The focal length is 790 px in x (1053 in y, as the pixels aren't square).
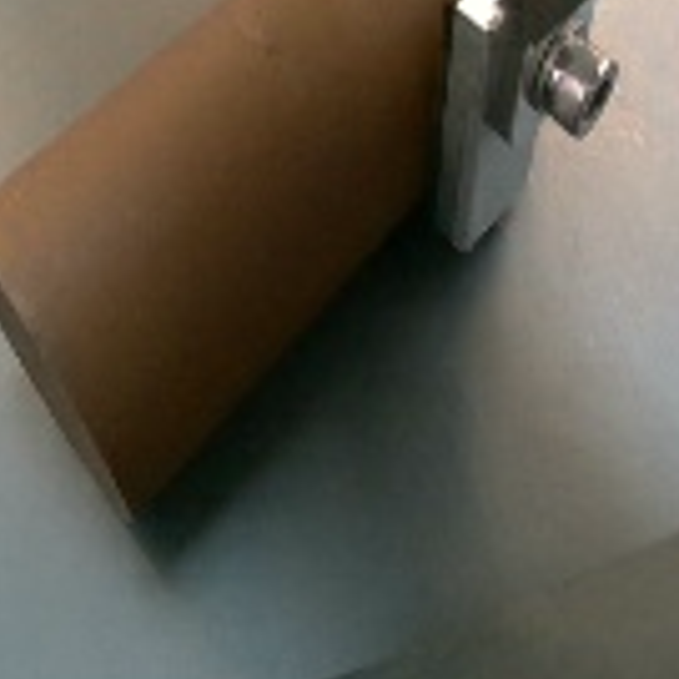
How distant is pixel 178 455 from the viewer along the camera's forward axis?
0.412 feet

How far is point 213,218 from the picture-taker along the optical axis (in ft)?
0.39

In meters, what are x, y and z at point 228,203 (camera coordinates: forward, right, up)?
(0.118, -0.017, 0.016)

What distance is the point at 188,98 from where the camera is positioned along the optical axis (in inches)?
4.77

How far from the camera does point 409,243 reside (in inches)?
5.69

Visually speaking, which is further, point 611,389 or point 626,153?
point 626,153

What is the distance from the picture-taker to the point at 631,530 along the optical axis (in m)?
0.12

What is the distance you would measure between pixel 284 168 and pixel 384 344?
3.0 centimetres

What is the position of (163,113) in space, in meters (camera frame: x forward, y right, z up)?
(0.120, -0.027, 0.026)

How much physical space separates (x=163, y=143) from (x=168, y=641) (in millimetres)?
55

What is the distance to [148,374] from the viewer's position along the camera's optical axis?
0.12 m

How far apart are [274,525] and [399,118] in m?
0.06

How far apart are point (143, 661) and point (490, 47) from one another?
0.09m

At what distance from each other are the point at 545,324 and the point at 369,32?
0.05m

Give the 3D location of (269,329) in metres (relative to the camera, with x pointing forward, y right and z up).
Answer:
(0.128, -0.011, 0.001)

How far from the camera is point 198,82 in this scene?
0.402 ft

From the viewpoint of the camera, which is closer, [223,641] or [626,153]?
[223,641]

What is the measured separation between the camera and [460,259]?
0.14m

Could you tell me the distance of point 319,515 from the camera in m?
0.12

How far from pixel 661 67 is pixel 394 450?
3.48 inches

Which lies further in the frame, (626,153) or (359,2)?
(626,153)
